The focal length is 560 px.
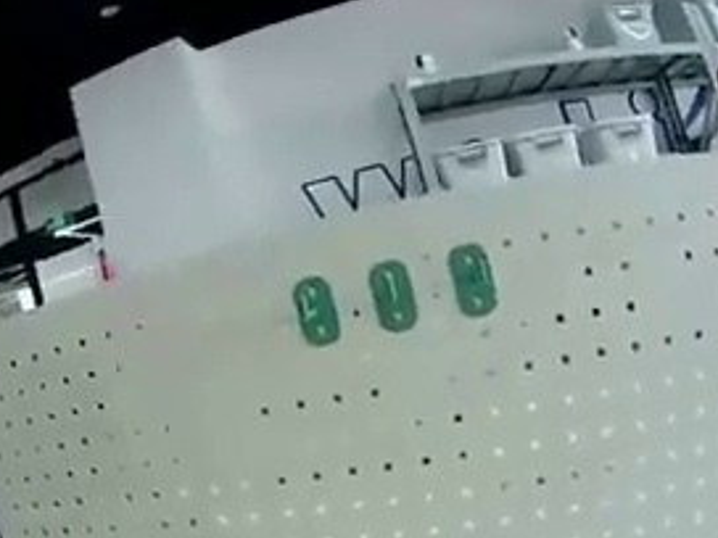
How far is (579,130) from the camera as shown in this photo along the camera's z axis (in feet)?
7.395

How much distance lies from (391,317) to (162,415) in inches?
7.03

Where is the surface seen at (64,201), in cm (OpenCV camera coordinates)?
(-202.7, -56.3, 357.8)

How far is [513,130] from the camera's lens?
2.710 metres

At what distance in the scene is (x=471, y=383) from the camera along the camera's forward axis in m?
0.349

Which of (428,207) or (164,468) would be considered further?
(164,468)

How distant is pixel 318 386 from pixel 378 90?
2650mm

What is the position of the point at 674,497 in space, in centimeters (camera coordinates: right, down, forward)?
(23.8, 13.8, 33.4)

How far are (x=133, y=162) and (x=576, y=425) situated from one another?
111.34 inches

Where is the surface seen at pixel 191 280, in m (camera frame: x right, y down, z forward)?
(-0.113, 0.007, 0.368)

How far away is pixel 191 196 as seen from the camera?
272.6cm

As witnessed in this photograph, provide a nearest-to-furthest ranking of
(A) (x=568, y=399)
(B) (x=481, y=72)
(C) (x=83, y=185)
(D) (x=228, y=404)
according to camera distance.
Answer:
(A) (x=568, y=399), (D) (x=228, y=404), (B) (x=481, y=72), (C) (x=83, y=185)

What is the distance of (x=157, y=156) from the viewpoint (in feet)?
9.003

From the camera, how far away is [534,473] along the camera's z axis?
345 mm

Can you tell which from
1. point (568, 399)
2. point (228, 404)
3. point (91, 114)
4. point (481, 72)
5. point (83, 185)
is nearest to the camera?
point (568, 399)

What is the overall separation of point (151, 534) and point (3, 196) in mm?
4169

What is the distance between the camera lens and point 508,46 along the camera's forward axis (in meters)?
2.737

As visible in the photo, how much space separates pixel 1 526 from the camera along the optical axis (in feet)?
1.306

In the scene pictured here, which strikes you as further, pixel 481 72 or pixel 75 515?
pixel 481 72

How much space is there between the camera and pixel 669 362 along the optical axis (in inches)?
13.18

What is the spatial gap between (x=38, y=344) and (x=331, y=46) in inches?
108.73

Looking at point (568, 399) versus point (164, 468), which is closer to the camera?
point (568, 399)

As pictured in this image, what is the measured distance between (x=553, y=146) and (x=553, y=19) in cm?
104.8
